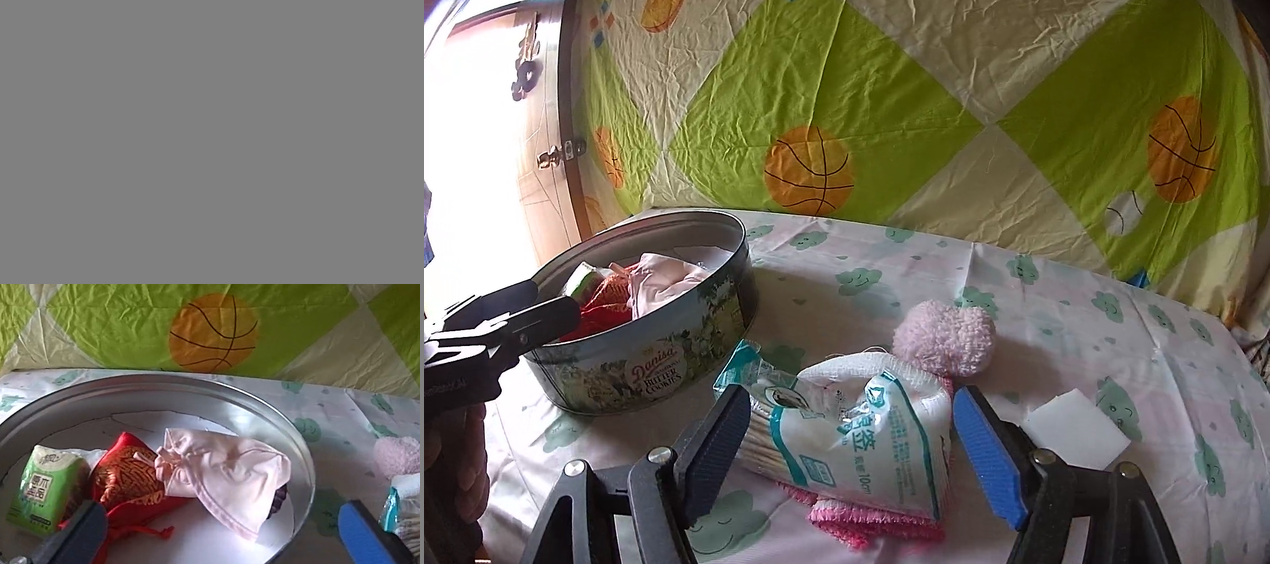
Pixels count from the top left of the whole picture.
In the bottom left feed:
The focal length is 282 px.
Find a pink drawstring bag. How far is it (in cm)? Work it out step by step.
Pixel: (230, 472)
Endpoints: (164, 440), (273, 501)
Apparent size = sqrt((273 - 164)^2 + (501 - 440)^2) = 125 px
Actual size ≈ 9.4 cm
Depth = focal length * actual size / apparent size = 282 * 9.4 / 125 = 21.2 cm
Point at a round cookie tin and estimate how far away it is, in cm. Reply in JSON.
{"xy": [14, 430], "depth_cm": 21.7}
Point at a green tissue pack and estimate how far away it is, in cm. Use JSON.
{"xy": [46, 486], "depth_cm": 17.1}
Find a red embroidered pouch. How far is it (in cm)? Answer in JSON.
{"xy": [129, 476], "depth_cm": 19.5}
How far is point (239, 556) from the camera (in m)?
0.18
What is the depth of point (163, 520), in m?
0.20
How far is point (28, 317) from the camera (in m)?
0.41
